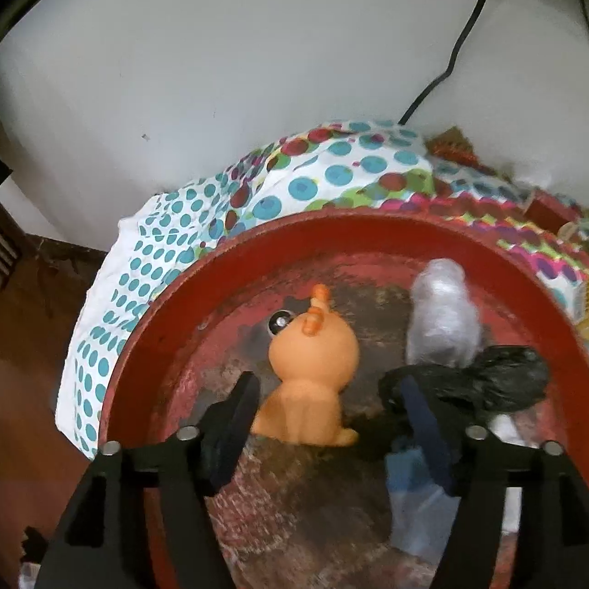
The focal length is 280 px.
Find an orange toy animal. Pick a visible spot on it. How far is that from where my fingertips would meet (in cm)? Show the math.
Where the fingertips would meet: pixel (331, 377), depth: about 13.1 cm
Orange toy animal: pixel (314, 354), depth: about 12.7 cm
Forward = object depth - fingertip depth = 12.7 - 13.1 = -0.4 cm
Right of the fingertips: about -0.8 cm
Down from the fingertips: about -1.2 cm
Total distance = sqrt(forward^2 + right^2 + down^2) = sqrt((-0.4)^2 + (-0.8)^2 + (-1.2)^2) = 1.5 cm
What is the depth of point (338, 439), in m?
0.121
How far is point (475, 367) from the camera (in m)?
0.141
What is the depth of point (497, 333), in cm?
18.2
